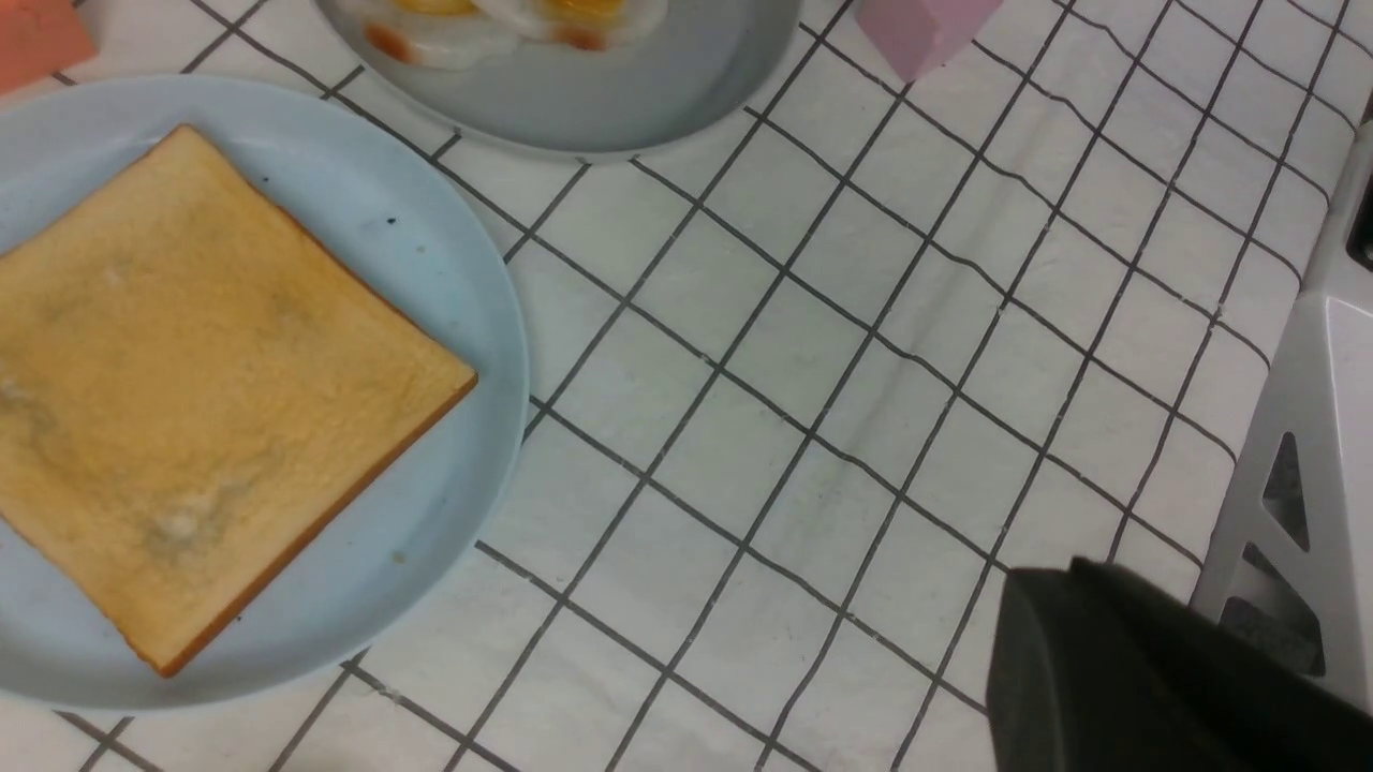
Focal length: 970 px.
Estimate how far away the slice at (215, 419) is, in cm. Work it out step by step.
Physical size: about 11.6 cm
Edges: (37, 236), (321, 529)
Apparent size = sqrt((321 - 37)^2 + (529 - 236)^2) = 408 px
Distance = focal length * physical size / apparent size = 970 * 11.6 / 408 = 27.6 cm
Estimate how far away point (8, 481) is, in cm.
25.5
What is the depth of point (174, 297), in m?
0.280
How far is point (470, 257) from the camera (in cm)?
31.4
